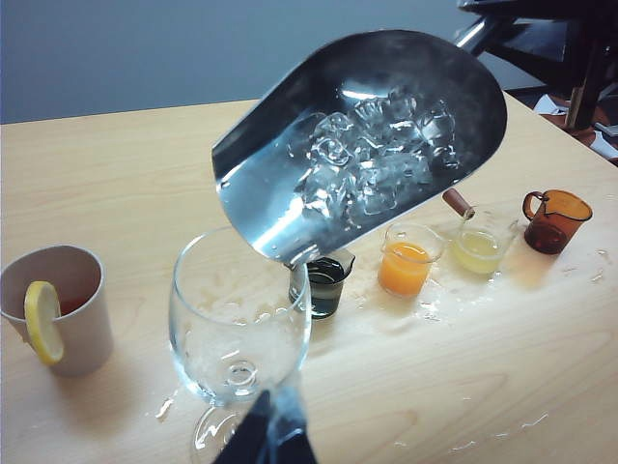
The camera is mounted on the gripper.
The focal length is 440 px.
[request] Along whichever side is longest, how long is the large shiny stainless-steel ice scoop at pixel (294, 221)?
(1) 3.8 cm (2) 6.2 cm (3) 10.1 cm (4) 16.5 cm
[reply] (4)
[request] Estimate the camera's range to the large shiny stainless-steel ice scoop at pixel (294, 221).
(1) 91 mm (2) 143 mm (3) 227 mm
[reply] (3)
